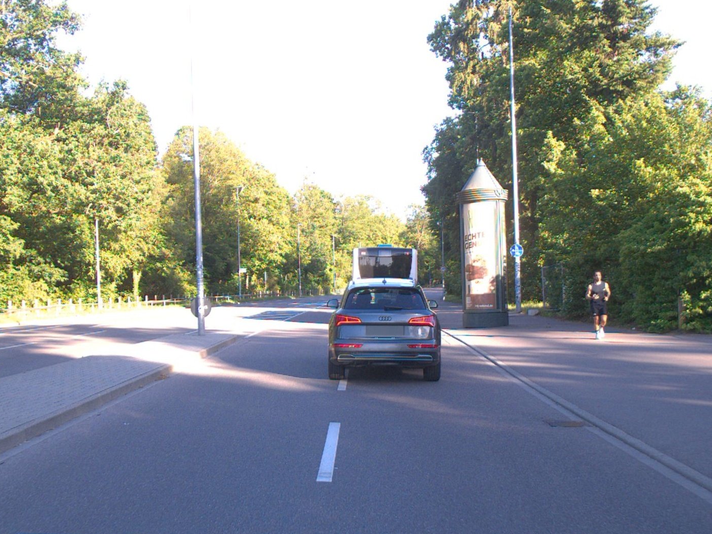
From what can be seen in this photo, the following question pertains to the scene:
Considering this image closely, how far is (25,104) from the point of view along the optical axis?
189ft

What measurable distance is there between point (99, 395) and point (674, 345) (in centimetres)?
1281

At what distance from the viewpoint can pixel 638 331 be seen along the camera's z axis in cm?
2345

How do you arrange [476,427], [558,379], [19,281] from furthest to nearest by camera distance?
[19,281]
[558,379]
[476,427]

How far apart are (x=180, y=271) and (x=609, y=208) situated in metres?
58.5

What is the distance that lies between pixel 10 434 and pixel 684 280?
59.7ft

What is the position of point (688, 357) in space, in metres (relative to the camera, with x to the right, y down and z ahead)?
(6.36, 1.66, 15.98)

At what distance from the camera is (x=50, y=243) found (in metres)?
54.9

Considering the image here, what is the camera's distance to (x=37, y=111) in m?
64.6

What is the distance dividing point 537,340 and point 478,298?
621 cm

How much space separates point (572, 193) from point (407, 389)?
688 inches

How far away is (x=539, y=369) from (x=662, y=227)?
32.2 ft

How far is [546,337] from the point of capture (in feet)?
73.3

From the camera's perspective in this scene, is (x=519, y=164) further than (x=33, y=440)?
Yes

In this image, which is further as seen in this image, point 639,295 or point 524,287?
point 524,287

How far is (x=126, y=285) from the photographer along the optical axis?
75.6m

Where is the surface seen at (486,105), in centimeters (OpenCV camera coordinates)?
(868, -1025, 5533)

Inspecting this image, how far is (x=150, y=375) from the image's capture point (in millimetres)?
13493

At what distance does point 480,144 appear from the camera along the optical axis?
51037 millimetres

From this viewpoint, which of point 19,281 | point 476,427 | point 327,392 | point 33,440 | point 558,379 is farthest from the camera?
point 19,281

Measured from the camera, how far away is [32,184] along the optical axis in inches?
1939

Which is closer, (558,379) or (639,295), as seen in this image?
(558,379)

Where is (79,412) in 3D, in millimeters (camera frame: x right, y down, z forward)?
(-3270, 1640, 9576)
